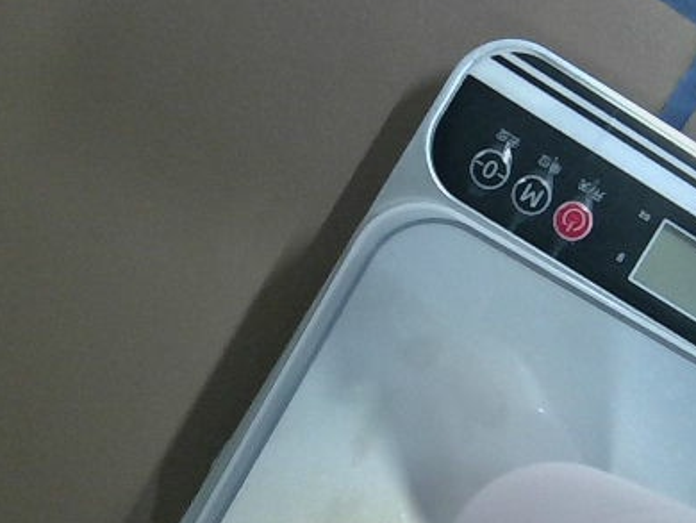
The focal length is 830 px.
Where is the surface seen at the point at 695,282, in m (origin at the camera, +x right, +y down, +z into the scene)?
(0.104, 0.006, 0.243)

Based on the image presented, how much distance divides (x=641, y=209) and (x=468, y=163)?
2.11 inches

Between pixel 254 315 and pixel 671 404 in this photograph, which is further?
pixel 254 315

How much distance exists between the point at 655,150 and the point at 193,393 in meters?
0.16

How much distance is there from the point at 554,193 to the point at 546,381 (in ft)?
0.18

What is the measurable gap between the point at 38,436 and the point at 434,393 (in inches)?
4.86

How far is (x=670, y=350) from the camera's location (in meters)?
0.23

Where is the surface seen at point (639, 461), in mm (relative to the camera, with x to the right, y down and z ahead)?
(83, 57, 234)

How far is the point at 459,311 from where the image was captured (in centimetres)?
22.9

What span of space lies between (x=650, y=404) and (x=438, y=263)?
7.3 centimetres

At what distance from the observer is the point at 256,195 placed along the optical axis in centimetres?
25.7

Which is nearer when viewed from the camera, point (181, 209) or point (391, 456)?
point (391, 456)

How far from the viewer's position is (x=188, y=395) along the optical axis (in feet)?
0.86

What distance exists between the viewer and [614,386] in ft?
0.76

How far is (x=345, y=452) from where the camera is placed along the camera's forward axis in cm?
23.2

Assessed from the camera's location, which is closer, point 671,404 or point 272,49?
point 671,404

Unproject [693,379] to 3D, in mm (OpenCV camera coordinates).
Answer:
(98, 34, 232)

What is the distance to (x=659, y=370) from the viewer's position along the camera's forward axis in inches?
9.12

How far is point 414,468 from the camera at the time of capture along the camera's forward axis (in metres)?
0.23

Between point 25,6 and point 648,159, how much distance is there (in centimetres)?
19.1

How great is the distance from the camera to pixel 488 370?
23.1cm
